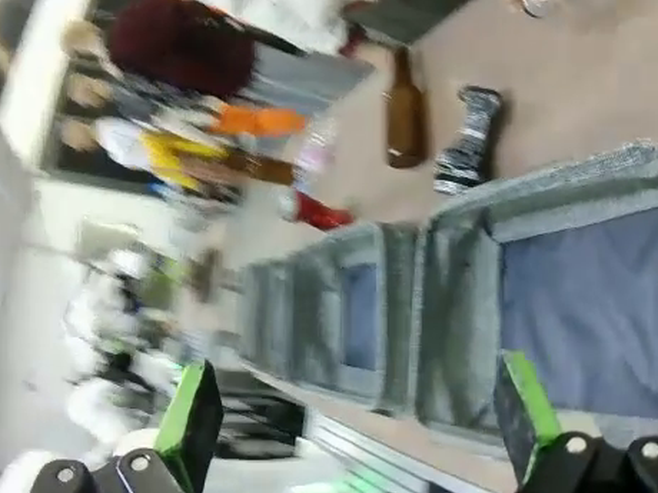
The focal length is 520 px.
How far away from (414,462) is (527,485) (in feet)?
2.58

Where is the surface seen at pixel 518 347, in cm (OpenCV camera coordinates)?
(18.4, 10.0, 47.2)

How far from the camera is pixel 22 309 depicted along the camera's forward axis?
500.3 centimetres

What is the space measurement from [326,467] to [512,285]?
76.8cm

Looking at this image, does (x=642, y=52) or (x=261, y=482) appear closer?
(x=642, y=52)

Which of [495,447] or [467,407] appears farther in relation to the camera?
[467,407]

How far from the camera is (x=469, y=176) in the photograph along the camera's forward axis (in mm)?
539

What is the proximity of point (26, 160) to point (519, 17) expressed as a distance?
243.97 inches

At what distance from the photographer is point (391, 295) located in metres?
0.56

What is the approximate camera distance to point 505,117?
0.54m

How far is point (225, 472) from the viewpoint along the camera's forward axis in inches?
40.29

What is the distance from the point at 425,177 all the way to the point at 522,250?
9.18 inches

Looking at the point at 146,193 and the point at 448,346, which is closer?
the point at 448,346

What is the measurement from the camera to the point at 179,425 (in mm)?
110

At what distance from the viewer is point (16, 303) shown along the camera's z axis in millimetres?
4988

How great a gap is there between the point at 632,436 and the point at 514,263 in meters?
0.21

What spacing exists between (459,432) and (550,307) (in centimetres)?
14.0

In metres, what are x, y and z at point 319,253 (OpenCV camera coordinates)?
(-0.015, 0.011, 0.799)

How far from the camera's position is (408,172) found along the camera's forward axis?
0.73m

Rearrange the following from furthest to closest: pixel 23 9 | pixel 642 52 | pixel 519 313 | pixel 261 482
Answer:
pixel 23 9
pixel 261 482
pixel 519 313
pixel 642 52

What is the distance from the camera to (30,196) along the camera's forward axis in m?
5.52

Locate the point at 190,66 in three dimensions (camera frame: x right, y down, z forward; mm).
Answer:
(-602, -777, 2090)

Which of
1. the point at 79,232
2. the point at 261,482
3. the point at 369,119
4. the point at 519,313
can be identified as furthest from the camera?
the point at 79,232
